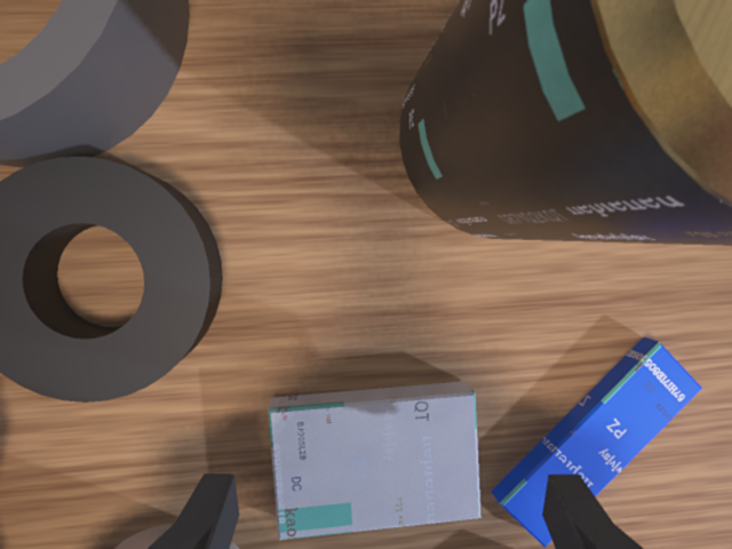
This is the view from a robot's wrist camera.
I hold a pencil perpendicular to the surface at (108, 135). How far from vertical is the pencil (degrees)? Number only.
90
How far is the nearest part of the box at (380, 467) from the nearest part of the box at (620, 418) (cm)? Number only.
0.7
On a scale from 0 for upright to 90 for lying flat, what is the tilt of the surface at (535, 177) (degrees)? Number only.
0
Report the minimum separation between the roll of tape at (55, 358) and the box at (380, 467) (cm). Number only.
2.9
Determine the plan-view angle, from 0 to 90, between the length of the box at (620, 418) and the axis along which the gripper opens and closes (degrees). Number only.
45
